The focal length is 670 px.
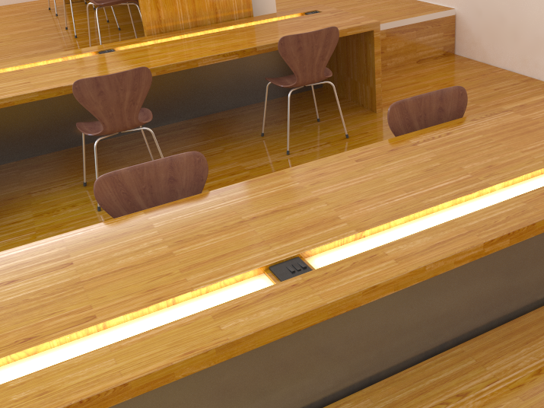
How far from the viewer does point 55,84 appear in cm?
356

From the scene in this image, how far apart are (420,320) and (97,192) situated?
1103mm

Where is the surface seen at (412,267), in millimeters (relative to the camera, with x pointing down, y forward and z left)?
(164, 1726, -363)

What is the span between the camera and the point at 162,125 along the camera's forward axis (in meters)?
4.61

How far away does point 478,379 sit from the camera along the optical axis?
1.78 m

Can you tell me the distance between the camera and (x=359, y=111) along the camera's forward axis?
14.8 ft

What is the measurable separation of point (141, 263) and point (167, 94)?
2829mm

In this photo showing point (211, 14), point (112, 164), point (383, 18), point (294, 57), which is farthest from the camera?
point (383, 18)

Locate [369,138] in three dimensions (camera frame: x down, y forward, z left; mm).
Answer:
(-396, 4067, -592)

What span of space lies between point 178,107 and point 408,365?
10.2 feet

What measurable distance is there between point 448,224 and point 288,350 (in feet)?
1.98

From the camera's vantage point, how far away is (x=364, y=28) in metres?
4.16

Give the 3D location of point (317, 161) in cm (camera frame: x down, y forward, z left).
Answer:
(-15, 237, -16)

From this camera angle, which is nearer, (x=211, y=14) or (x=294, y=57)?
(x=294, y=57)

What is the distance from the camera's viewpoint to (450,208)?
2021mm

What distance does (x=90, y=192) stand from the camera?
12.4ft

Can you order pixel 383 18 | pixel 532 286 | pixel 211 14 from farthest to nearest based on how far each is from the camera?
pixel 383 18
pixel 211 14
pixel 532 286

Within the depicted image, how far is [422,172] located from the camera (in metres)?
2.21

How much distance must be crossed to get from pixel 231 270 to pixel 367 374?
1.50ft

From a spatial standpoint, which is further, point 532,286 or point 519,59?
point 519,59

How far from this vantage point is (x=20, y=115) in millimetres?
4194

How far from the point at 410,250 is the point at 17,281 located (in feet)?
3.48

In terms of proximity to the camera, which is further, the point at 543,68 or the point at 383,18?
the point at 383,18
